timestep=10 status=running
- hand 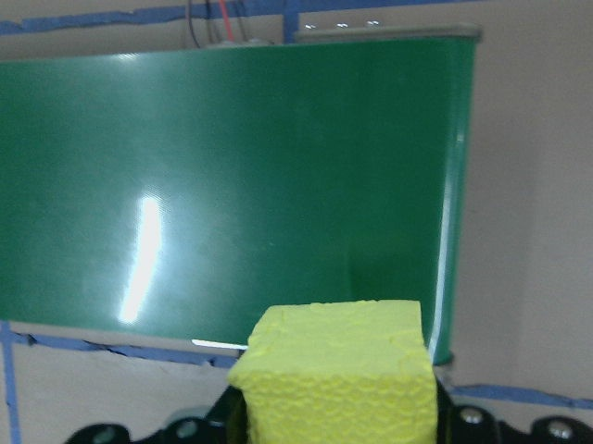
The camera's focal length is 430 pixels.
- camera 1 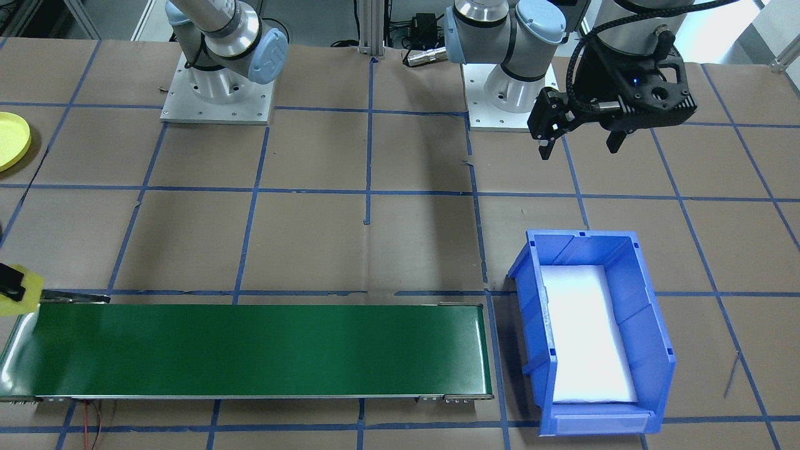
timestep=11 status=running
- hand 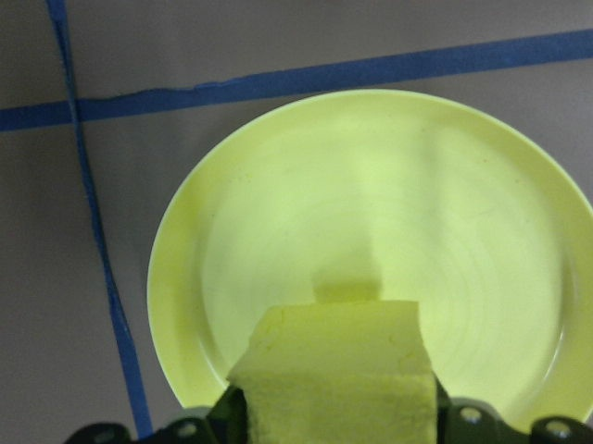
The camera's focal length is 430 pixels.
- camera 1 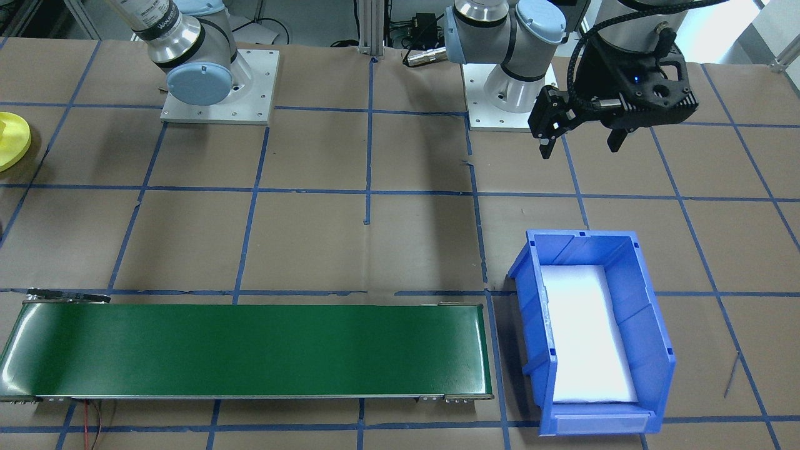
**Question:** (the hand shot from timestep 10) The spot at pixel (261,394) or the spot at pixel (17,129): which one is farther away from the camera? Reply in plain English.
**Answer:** The more distant is the spot at pixel (17,129).

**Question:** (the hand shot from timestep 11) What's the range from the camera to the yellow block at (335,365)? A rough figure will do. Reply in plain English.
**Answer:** 13 cm from the camera.

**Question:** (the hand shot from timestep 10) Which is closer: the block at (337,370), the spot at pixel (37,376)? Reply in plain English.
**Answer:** The block at (337,370), I think.

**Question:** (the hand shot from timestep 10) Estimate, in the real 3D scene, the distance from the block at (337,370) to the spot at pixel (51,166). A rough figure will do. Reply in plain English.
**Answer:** Just about 20 cm.

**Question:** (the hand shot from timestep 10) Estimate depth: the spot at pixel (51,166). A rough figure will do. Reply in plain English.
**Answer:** Approximately 23 cm.

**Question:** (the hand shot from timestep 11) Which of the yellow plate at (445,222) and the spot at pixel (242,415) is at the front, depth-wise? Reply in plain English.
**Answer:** Pretty sure it's the spot at pixel (242,415).

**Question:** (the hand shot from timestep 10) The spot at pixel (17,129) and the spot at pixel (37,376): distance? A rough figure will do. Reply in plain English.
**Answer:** Somewhere around 22 cm.

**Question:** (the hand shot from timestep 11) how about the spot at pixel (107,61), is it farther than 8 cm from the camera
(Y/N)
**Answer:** Y

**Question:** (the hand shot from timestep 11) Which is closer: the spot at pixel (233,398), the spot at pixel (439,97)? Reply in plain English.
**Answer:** The spot at pixel (233,398) is nearer the lens.

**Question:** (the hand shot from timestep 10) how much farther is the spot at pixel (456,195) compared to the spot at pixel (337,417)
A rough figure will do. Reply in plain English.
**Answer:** The spot at pixel (456,195) is farther by 7 cm.

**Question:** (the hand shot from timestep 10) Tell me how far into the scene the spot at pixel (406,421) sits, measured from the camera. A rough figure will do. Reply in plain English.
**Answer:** I'd estimate 12 cm.

